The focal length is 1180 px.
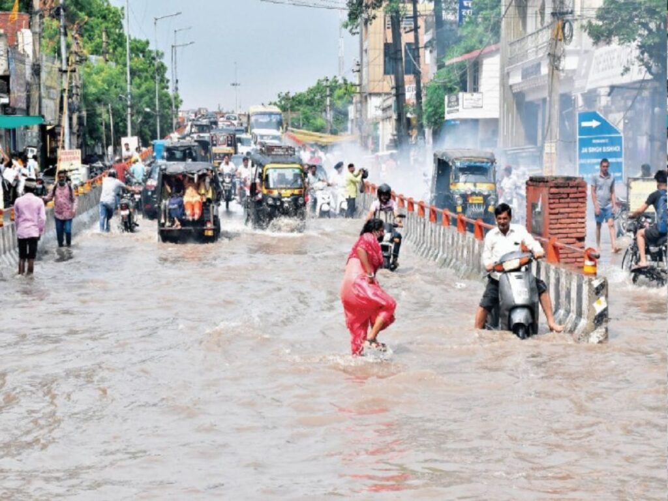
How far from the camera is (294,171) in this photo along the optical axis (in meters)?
30.1

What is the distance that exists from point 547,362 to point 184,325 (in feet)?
16.1

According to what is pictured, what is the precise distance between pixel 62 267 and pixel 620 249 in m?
10.4

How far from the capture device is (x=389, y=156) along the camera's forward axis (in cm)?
5719

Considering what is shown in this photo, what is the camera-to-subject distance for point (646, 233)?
1623 cm

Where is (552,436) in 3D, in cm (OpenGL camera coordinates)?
(161, -138, -870)

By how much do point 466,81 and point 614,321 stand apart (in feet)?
166

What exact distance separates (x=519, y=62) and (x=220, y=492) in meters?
45.0

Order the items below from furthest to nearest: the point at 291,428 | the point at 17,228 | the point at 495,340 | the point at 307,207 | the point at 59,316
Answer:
1. the point at 307,207
2. the point at 17,228
3. the point at 59,316
4. the point at 495,340
5. the point at 291,428

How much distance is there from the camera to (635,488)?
7.45 m

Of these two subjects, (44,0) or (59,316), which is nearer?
(59,316)

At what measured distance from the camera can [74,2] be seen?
78.3 metres

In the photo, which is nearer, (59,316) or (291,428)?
(291,428)

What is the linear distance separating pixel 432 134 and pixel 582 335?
5575cm

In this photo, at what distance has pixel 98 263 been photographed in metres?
22.4

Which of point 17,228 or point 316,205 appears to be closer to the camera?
point 17,228

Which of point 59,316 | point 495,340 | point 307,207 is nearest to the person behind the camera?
point 495,340

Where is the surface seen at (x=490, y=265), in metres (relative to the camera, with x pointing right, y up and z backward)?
(1.62, -0.15, -12.20)

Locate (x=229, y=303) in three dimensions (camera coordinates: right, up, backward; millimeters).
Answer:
(-1485, -745, -16703)

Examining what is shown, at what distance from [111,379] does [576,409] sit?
4.35 meters

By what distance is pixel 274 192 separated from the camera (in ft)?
96.8

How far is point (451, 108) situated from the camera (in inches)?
2281

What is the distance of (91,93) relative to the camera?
76.7 metres
